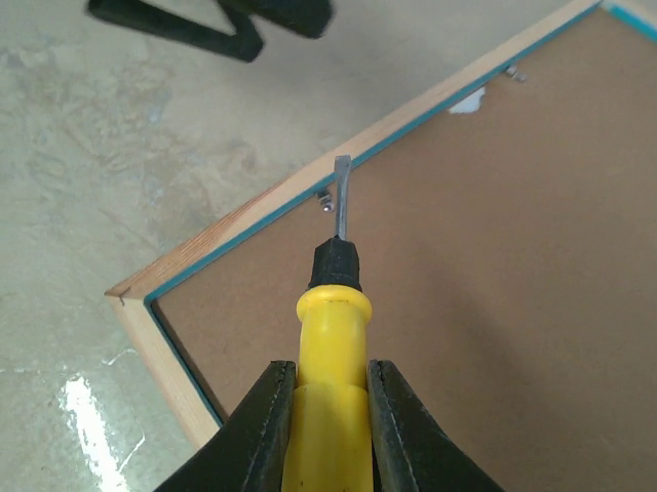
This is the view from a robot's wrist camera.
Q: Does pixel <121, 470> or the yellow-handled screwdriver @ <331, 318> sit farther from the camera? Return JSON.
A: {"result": "pixel <121, 470>"}
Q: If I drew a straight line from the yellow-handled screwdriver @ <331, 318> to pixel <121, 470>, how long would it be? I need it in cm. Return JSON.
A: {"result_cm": 16.9}
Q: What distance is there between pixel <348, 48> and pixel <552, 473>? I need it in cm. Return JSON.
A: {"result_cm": 30.5}
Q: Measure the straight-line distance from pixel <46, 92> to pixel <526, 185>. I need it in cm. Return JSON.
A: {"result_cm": 34.4}
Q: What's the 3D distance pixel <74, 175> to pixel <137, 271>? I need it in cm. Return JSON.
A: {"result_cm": 8.6}
